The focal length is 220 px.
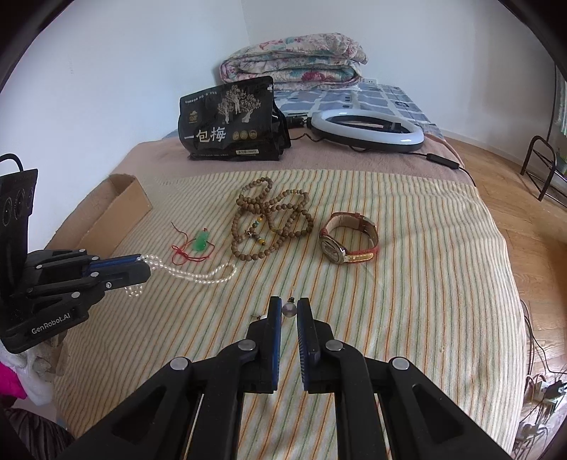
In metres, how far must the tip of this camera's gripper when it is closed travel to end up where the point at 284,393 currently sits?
0.075

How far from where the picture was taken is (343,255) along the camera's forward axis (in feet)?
0.627

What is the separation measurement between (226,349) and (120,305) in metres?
0.221

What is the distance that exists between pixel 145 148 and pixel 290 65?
773 millimetres

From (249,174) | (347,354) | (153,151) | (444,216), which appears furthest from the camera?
(153,151)

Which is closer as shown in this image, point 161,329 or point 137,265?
point 137,265

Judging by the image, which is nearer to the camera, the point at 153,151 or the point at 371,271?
the point at 371,271

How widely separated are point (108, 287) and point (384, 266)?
0.236 metres

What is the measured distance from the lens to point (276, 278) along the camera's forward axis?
20.4 centimetres

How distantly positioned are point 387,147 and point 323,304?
0.996ft

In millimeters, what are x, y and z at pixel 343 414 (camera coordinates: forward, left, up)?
(46, -17, -48)

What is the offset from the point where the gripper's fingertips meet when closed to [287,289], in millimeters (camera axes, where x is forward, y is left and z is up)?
(64, -1, -3)

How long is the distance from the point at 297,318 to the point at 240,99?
0.369 meters

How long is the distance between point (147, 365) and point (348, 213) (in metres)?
0.258

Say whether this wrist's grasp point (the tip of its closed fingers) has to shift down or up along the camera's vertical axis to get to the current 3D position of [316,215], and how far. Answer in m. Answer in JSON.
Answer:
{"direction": "up", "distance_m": 0.071}

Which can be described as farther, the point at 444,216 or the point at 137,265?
the point at 444,216

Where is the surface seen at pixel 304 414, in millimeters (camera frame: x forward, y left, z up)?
(122, -14, -122)

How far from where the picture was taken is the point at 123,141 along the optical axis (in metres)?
0.553

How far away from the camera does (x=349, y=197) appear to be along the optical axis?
25.8cm

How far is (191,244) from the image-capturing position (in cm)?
24.9

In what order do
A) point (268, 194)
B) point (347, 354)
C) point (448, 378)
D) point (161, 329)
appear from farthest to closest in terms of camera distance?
point (268, 194) → point (161, 329) → point (448, 378) → point (347, 354)

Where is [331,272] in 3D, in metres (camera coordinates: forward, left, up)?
(0.199, -0.043, -0.026)

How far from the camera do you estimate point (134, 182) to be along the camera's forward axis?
27.3 cm

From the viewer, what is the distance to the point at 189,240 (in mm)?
255

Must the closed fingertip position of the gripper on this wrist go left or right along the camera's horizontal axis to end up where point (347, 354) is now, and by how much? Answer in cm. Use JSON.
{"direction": "right", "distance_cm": 2.3}

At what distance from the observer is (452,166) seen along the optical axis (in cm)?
29.7

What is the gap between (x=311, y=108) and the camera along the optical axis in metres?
0.636
